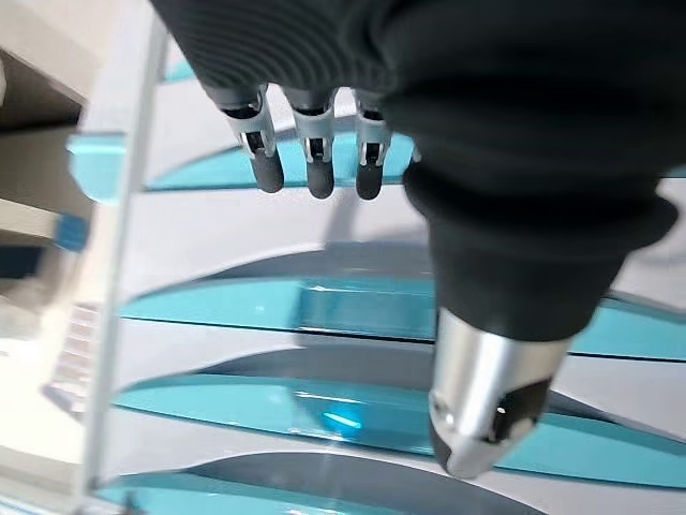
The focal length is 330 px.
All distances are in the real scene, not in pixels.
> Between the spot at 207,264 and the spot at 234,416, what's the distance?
11.0 centimetres
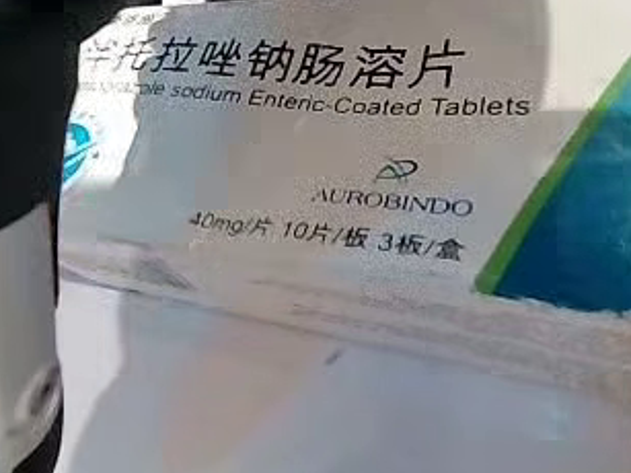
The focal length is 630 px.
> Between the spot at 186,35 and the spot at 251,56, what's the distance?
1.7 centimetres
